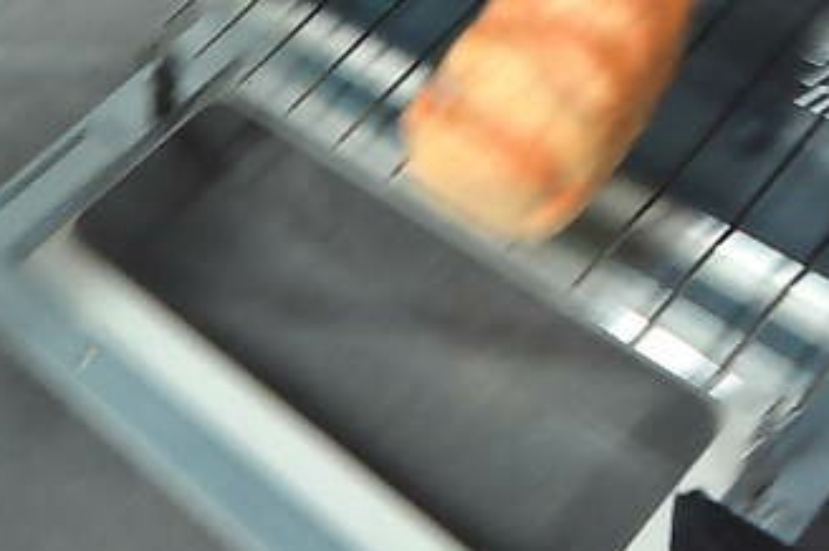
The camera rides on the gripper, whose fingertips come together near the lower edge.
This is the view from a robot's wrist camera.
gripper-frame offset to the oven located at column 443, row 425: right: 4.7 cm / down: 12.5 cm / forward: 24.4 cm
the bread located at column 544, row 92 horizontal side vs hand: right
